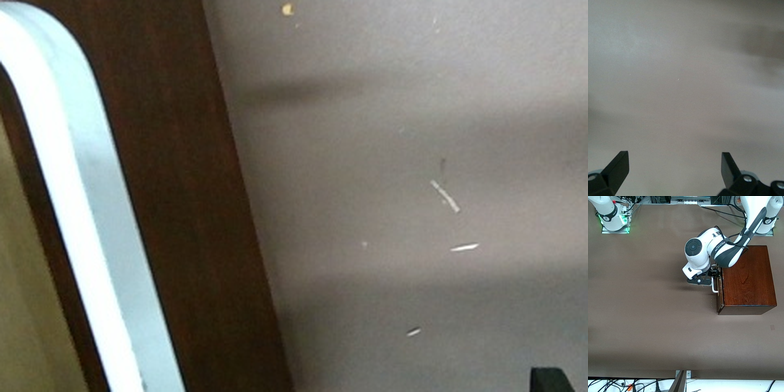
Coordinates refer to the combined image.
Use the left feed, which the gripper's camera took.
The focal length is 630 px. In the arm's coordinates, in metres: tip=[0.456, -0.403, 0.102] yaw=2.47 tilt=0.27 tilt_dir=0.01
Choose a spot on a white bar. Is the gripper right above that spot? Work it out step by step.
White bar: at (88, 234)
Going straight down, the gripper lands at: (414, 225)
Gap right in the image ≈ -0.035 m
Gap up in the image ≈ 0.057 m
Image right, in the arm's axes = (cos(yaw), sin(yaw)) = (cos(2.47), sin(2.47)) = (-0.783, 0.622)
Image up, in the arm's axes = (-sin(yaw), cos(yaw)) = (-0.622, -0.783)
Move = gap right × image right + gap up × image up = -0.035 × (-0.783, 0.622) + 0.057 × (-0.622, -0.783) = (-0.008, -0.066) m
Goal = tip + move = (0.456, -0.403) + (-0.008, -0.066) = (0.448, -0.469) m
Distance to move = √((-0.008)² + (-0.066)²) = 0.066 m
Lined up (within 0.02 m)? 0.066 ≥ 0.02, so no
